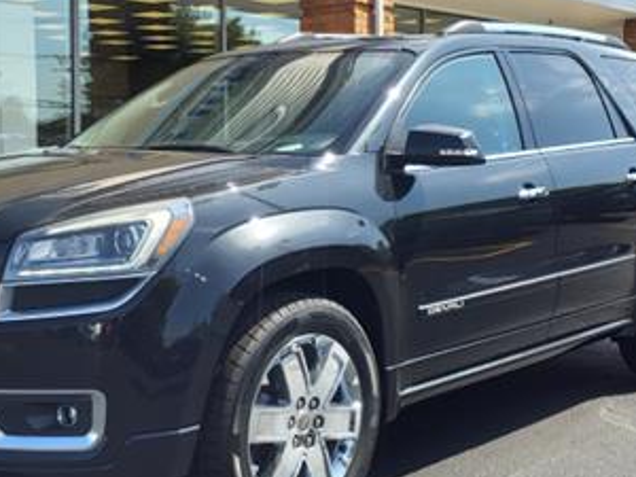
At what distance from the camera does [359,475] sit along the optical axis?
3.84m

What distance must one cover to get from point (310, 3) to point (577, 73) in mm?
5090

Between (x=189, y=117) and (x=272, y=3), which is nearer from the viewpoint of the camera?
(x=189, y=117)

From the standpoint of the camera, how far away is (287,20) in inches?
507

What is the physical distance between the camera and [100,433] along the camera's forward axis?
3.18m

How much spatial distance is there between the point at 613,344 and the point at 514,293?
9.10ft

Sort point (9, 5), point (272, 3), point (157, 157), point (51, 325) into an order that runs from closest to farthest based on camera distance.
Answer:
point (51, 325) < point (157, 157) < point (9, 5) < point (272, 3)

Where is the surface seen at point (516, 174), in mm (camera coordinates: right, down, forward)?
(864, -279, 4638)

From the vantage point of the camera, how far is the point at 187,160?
12.8 ft

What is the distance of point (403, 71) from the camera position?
4392 millimetres

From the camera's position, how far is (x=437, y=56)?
457 cm

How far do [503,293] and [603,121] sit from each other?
1424 mm

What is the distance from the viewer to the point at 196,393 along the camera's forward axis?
10.8ft

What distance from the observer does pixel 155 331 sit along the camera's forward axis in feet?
10.5

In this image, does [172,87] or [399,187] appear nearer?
[399,187]

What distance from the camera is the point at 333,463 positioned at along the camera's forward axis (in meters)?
3.80

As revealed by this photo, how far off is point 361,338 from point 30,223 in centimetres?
124

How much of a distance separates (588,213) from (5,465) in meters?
2.98

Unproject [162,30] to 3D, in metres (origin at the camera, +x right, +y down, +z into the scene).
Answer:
(-1.70, -2.27, 11.41)

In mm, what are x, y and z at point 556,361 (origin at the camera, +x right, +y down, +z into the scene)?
(1445, 739, 6545)

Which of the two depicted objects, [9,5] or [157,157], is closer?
[157,157]

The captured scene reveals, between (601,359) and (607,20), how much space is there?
34.8 feet

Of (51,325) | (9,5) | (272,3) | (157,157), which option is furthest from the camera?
(272,3)
